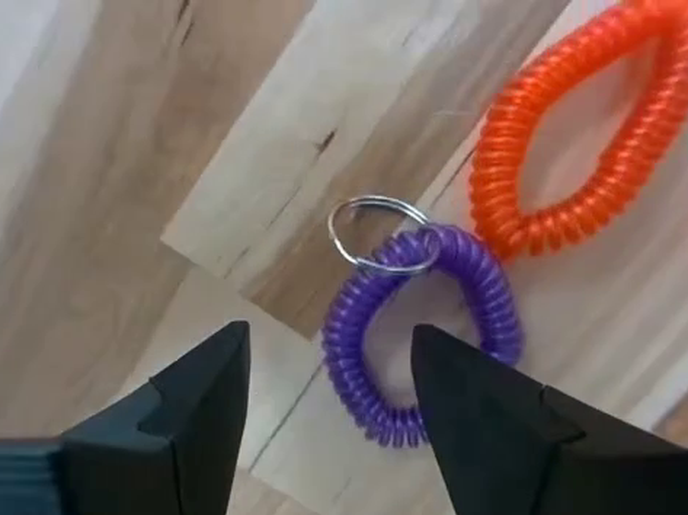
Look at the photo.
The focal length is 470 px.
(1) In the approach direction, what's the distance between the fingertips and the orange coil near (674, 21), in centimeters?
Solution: Roughly 0.7 cm
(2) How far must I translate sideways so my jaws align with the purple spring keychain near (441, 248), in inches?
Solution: 0.8 in to the right
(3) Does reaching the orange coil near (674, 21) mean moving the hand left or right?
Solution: Right
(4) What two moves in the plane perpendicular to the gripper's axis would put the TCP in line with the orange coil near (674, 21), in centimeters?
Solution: 6.5 cm to the right; 7.0 cm up
